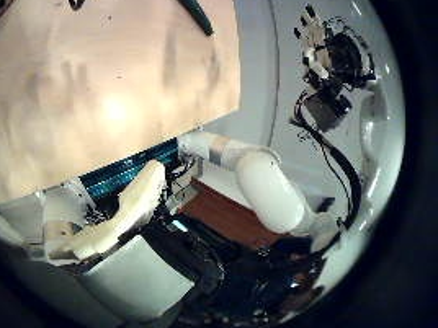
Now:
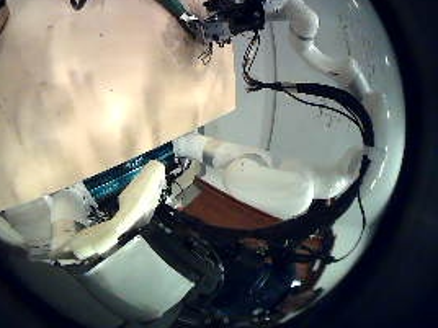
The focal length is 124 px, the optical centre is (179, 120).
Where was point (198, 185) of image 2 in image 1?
[195, 185]
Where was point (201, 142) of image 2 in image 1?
[208, 139]
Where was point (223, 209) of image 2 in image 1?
[222, 210]
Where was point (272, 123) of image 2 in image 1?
[273, 123]
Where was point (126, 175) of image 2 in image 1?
[126, 173]
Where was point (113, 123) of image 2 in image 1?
[113, 116]
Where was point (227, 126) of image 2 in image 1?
[228, 126]
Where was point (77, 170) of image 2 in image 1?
[74, 166]
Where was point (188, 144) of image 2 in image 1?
[194, 141]
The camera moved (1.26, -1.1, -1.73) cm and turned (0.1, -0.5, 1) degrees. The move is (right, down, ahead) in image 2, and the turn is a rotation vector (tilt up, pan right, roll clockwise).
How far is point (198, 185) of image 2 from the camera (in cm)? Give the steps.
In image 1: (195, 185)
Lens distortion: too large to triangulate
Depth by eye: about 169.6 cm
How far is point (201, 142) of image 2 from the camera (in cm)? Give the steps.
In image 1: (208, 139)
Lens distortion: small
Corrected for the turn = (208, 139) rotated by (-0.1, 0.5, -1) degrees = (209, 139)
Disparity in x = 209 - 201 = 8 px, too small to triangulate
Depth by eye: about 40.5 cm
